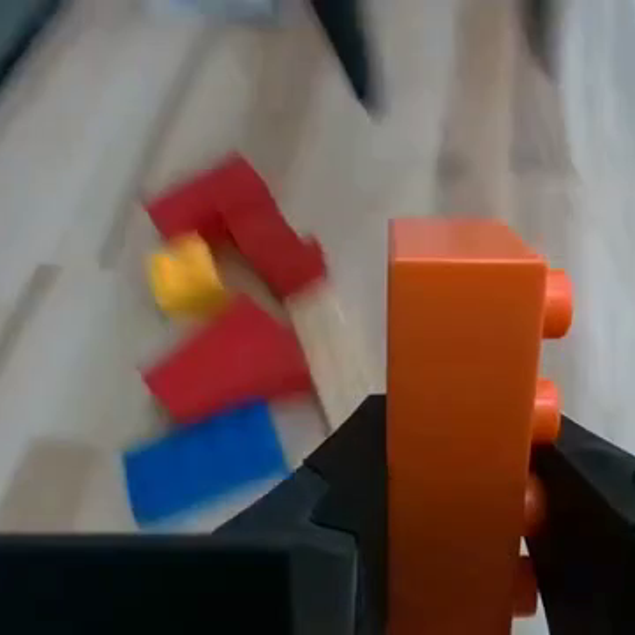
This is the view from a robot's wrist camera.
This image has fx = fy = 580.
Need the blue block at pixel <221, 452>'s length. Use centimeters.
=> Around 6.3 cm long.
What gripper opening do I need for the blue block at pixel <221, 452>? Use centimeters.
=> Around 3.4 cm across.
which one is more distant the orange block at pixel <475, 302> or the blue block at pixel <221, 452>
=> The blue block, it's more distant.
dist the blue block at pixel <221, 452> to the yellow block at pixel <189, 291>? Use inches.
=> Estimated: 3.5 in.
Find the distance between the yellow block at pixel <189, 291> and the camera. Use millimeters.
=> Approximately 289 mm.
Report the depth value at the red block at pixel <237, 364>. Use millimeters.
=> Depth: 255 mm.
